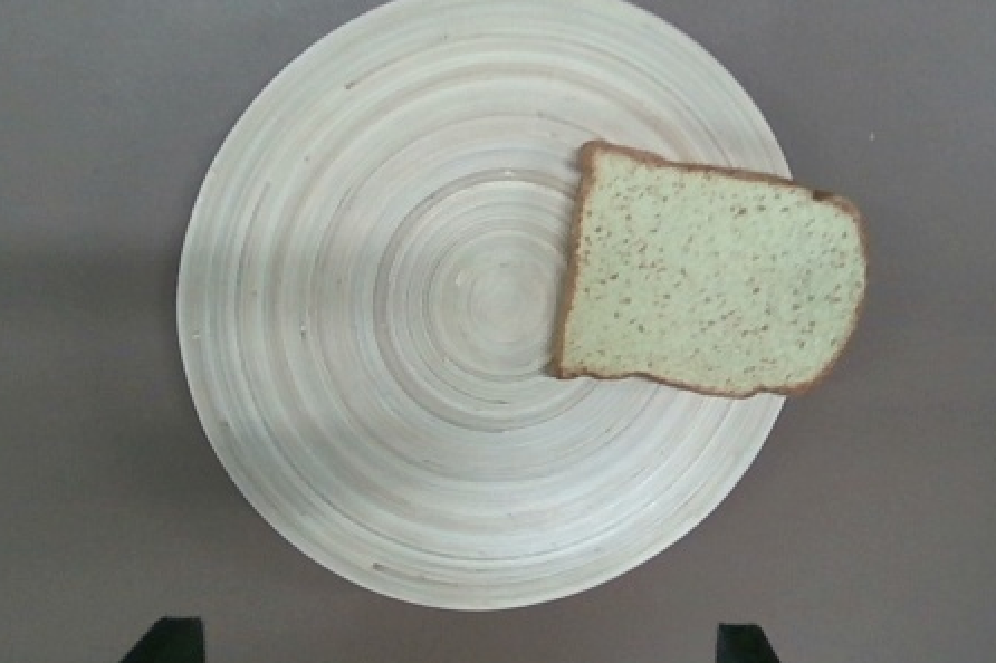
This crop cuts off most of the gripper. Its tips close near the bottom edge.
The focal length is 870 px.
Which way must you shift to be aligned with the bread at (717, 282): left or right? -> Right, judging by the image.
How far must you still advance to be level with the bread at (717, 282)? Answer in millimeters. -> Close to 255 mm.
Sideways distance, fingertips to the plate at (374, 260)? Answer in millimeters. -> Roughly 58 mm left for the plate at (374, 260).
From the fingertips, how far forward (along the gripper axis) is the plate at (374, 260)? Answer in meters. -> It's 0.248 m.
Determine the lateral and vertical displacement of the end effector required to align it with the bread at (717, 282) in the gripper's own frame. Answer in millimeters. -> Move 105 mm right and 55 mm up.
